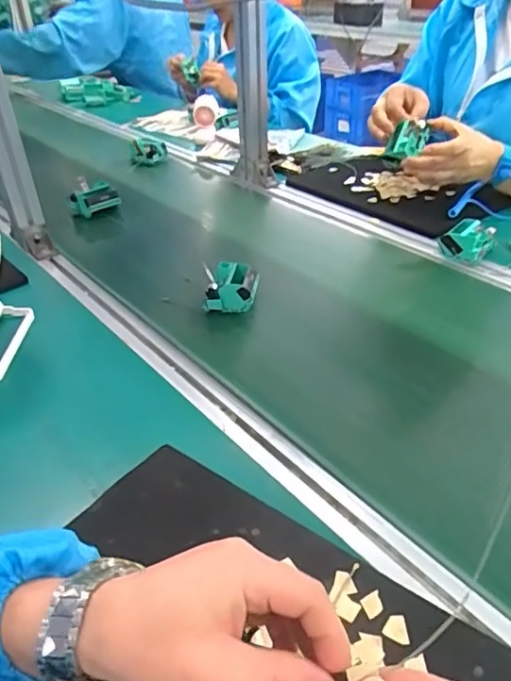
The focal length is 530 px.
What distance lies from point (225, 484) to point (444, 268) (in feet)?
1.484

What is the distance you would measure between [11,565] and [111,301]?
18.36 inches

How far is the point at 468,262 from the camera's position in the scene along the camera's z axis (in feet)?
2.457

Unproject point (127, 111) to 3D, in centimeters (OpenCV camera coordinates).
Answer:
(-40.9, -72.2, 175.7)

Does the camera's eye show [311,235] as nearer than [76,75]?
Yes

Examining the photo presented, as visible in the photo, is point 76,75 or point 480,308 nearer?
point 480,308

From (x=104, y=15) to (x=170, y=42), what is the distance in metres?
0.226

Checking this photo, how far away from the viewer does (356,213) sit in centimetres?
92.4

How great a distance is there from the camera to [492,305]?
70.4 cm

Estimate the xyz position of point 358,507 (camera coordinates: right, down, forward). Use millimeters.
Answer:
(84, 137, 425)

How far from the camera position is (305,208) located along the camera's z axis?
0.948 m

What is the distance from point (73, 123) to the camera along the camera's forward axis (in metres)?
1.788

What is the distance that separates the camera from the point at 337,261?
854mm

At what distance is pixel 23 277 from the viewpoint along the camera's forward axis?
0.741 m

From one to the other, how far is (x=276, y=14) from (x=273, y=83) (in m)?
0.160

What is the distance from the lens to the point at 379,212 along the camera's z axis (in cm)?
92.0

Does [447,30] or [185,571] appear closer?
[185,571]

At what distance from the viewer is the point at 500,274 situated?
0.728 metres

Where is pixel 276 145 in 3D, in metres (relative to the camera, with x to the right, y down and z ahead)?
(0.045, -0.418, 1.195)

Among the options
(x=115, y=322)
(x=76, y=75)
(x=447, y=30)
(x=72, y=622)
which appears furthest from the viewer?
(x=76, y=75)

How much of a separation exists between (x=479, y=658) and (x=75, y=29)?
2.109 metres

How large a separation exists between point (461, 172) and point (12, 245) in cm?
70.1

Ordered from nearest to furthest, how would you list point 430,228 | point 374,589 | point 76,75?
point 374,589, point 430,228, point 76,75
